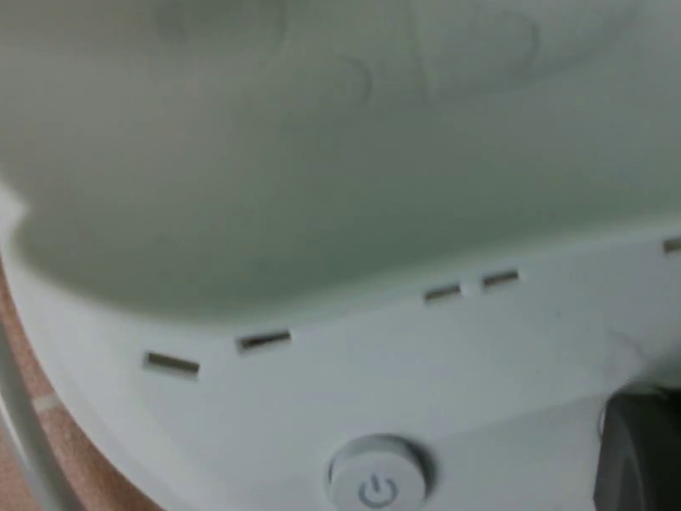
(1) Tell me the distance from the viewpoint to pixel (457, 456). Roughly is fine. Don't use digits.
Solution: One hundred twenty-two millimetres
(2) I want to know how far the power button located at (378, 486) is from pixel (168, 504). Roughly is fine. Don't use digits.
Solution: Thirty-six millimetres
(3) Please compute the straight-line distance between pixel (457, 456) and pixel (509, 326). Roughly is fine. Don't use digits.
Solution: Twenty-four millimetres
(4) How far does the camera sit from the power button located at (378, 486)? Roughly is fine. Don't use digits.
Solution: One hundred twenty millimetres
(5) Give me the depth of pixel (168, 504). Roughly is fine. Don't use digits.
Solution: One hundred twenty-nine millimetres
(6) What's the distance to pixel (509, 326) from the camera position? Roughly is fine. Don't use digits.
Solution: One hundred fifteen millimetres
